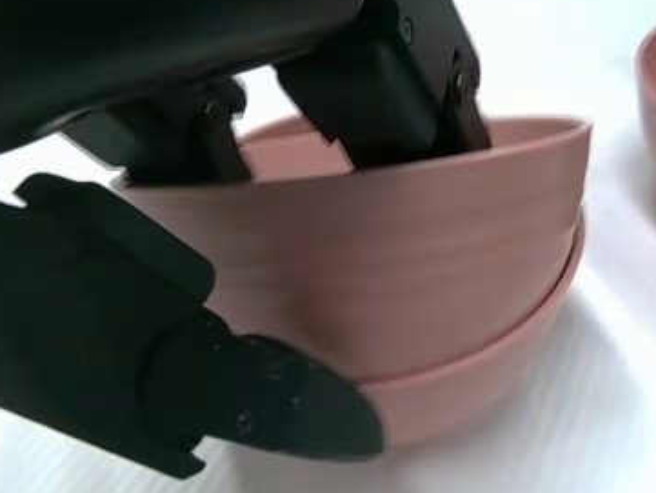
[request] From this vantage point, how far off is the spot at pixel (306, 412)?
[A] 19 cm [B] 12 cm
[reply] [B]
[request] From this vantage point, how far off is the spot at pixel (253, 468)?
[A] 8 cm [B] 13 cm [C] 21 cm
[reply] [C]
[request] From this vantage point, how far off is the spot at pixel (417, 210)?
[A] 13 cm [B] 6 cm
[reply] [A]
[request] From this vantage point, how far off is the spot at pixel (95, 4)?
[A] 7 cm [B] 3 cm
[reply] [A]
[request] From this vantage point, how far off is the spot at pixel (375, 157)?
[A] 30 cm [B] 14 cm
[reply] [B]
